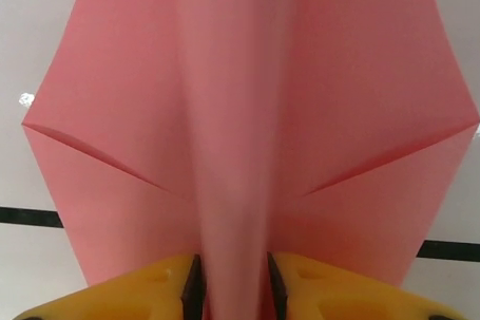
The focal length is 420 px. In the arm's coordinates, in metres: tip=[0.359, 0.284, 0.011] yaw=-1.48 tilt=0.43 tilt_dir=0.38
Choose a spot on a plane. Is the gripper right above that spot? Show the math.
Plane: pixel (342, 74)
Going straight down, the gripper lands at: (234, 274)
Error right in the picture ≈ 0.023 m
Error up in the picture ≈ 0.044 m
Picture right, in the arm's axes = (cos(yaw), sin(yaw)) = (cos(-1.48), sin(-1.48)) = (0.091, -0.996)
Picture up, in the arm's axes = (-sin(yaw), cos(yaw)) = (0.996, 0.091)
Move = error right × picture right + error up × picture up = 0.023 × (0.091, -0.996) + 0.044 × (0.996, 0.091) = (0.046, -0.019) m
Target = tip + move = (0.359, 0.284) + (0.046, -0.019) = (0.405, 0.265) m
Distance to move = √(0.046² + (-0.019)²) = 0.050 m
Lined up (within 0.02 m)? 0.050 ≥ 0.02, so no
